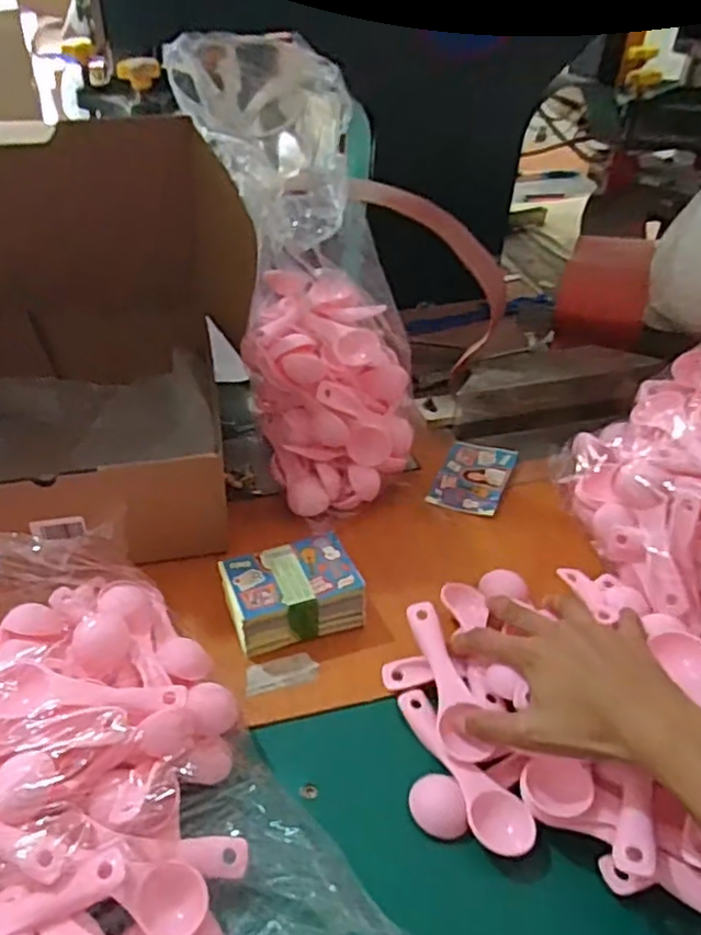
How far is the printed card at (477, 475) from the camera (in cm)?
63.3
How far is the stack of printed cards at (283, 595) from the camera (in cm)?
51.2
